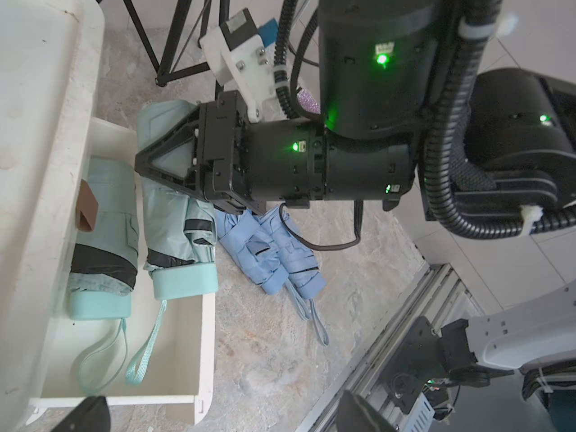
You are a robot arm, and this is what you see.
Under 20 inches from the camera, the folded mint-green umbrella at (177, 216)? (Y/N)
Y.
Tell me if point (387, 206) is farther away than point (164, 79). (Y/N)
N.
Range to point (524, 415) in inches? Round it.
30
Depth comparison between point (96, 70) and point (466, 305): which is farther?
point (466, 305)
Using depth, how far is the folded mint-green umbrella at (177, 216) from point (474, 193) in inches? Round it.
8
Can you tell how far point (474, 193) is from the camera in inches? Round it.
8
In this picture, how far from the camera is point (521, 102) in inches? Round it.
8
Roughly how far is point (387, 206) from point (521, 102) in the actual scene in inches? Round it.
3
